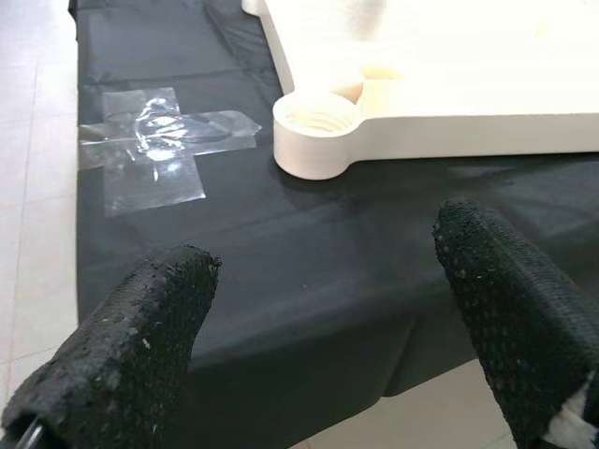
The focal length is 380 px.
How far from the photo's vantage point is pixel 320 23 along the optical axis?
0.387m

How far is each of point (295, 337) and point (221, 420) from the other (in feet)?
0.188

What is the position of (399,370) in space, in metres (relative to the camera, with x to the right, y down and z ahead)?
(0.058, 0.090, 0.233)

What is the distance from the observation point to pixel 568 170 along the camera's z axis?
0.278 metres

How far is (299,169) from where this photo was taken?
23.1 centimetres

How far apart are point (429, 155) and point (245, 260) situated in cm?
14.8

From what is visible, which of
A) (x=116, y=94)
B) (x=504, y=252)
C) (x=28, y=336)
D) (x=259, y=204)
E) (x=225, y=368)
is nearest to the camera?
(x=504, y=252)

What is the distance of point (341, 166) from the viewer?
23.9 cm

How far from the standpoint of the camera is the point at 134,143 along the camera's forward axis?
0.238 meters

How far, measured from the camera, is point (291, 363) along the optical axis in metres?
0.183

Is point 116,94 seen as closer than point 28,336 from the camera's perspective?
Yes

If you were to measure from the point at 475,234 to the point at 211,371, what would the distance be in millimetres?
128

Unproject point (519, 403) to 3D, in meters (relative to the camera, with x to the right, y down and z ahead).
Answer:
(0.038, 0.031, 0.066)

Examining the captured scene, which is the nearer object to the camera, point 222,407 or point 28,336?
point 222,407

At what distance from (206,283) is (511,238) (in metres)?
0.069

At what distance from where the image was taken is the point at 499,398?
7.2 cm

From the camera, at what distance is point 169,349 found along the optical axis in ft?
0.231

